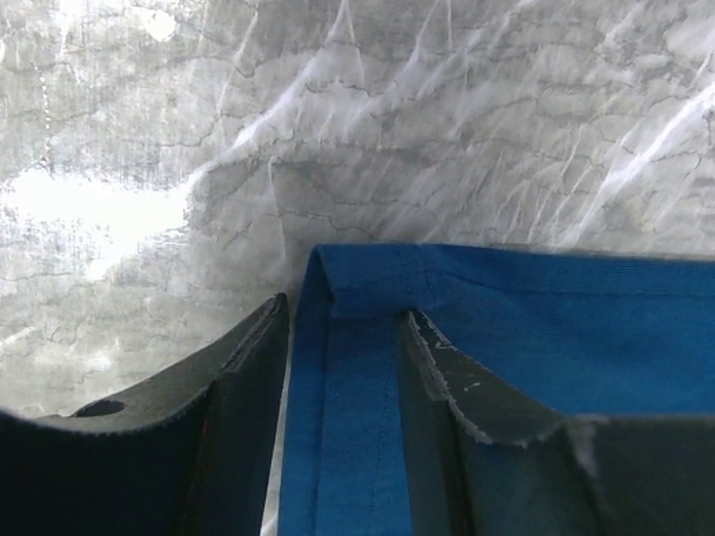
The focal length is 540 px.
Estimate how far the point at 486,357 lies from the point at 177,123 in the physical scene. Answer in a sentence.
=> The vector from the point at 177,123 to the point at 486,357 has a length of 11.3 centimeters.
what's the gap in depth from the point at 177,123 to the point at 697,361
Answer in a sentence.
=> Relative to the point at 177,123, the point at 697,361 is further back by 5.5 centimeters.
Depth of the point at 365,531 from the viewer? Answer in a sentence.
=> The distance from the camera to the point at 365,531 is 19.8 centimeters.
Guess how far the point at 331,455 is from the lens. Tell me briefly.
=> The depth of the point at 331,455 is 18.1 centimeters.
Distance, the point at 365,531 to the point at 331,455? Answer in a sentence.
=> The point at 365,531 and the point at 331,455 sit about 4.0 centimeters from each other.
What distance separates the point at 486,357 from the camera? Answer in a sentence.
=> The camera sees the point at 486,357 at a depth of 17.0 centimeters.
